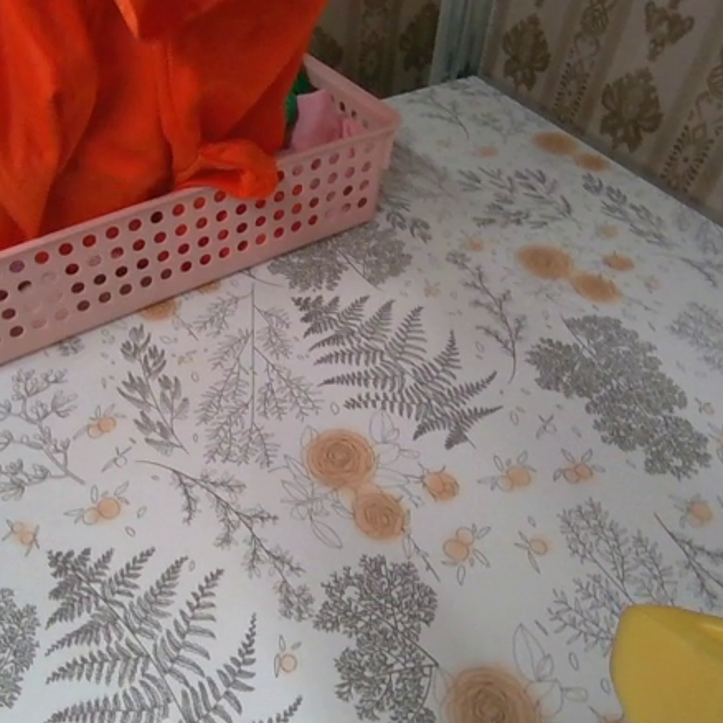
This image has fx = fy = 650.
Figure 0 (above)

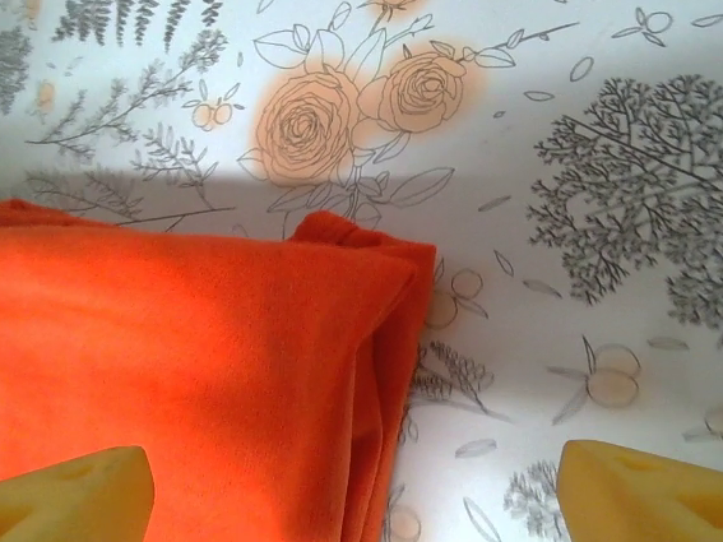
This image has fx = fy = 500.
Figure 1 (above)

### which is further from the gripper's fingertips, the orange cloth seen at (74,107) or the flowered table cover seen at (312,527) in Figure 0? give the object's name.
orange cloth

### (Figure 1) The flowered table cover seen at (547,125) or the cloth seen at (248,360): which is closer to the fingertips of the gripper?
cloth

